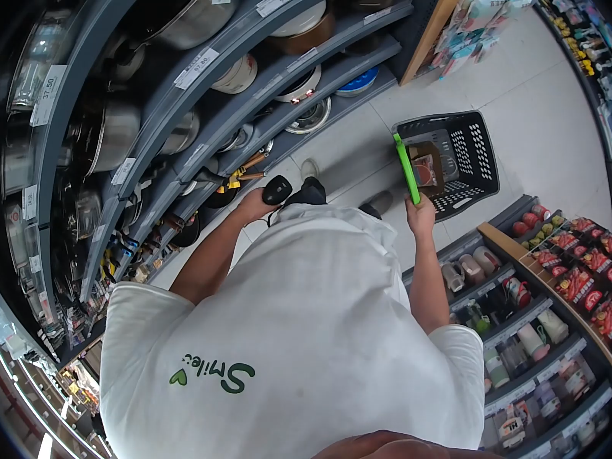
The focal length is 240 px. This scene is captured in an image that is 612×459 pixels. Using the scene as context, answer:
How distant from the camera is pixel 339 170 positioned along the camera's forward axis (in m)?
1.349

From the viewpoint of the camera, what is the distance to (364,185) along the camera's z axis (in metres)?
1.346

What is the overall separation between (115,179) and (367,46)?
982 mm

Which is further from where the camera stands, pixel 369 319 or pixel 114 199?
pixel 114 199

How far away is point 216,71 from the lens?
365mm

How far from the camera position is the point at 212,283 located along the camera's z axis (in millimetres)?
387

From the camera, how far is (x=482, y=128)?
0.708 metres

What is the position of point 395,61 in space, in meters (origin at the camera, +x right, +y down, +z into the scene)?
(0.440, -0.843, 0.890)

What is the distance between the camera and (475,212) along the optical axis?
125.0 centimetres

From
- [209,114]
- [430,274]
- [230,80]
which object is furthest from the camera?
[209,114]

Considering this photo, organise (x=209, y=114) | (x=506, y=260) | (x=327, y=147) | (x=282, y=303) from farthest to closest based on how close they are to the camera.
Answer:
(x=327, y=147), (x=506, y=260), (x=209, y=114), (x=282, y=303)

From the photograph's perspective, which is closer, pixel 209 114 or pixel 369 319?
pixel 369 319

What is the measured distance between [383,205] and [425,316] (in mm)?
921

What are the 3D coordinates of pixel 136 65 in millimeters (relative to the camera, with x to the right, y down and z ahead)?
(-425, -407, 358)

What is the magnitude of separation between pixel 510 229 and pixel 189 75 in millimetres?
1631

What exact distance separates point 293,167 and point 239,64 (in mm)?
931

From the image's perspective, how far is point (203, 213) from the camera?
4.755 ft

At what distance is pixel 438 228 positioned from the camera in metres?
1.319

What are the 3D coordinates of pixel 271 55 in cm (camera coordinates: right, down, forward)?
(-10.2, -49.1, 52.9)

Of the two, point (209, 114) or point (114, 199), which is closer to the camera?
point (114, 199)

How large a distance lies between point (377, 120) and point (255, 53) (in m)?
0.870

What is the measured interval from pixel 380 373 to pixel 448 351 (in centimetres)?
15.3

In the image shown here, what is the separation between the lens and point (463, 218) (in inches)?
50.61
